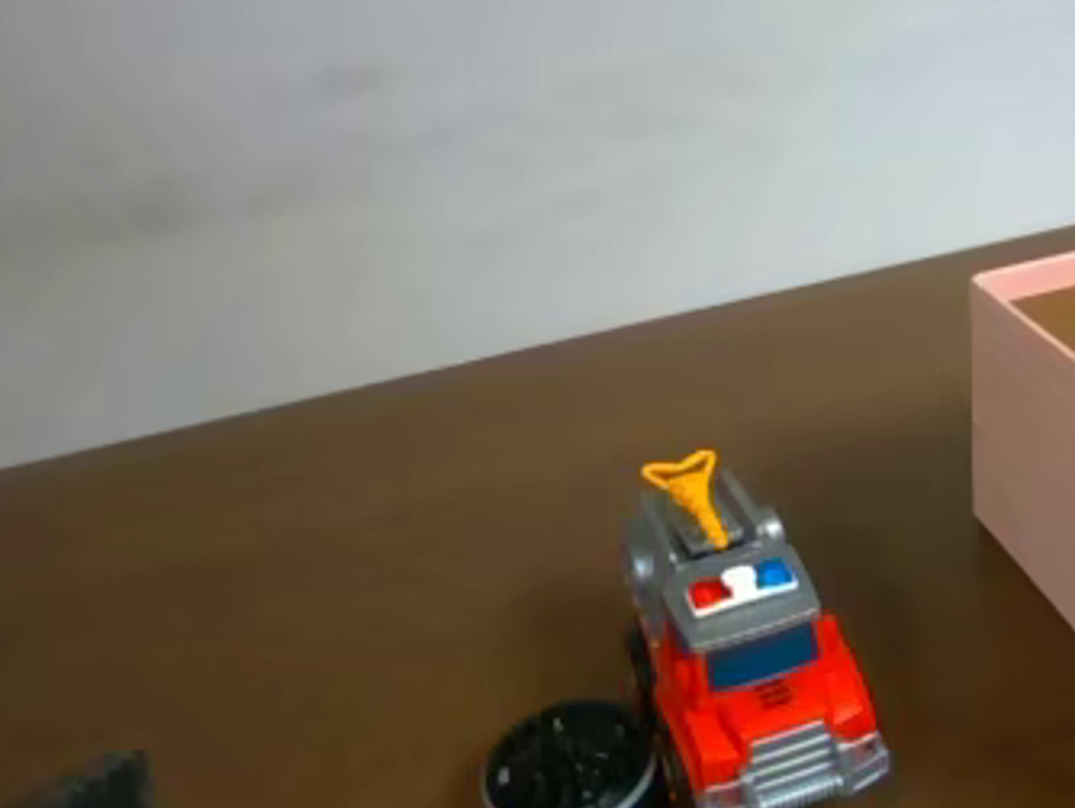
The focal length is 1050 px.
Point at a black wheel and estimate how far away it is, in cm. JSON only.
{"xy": [574, 777], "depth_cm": 30.5}
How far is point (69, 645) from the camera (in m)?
0.436
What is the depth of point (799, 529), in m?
0.427
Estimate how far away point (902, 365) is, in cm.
53.5
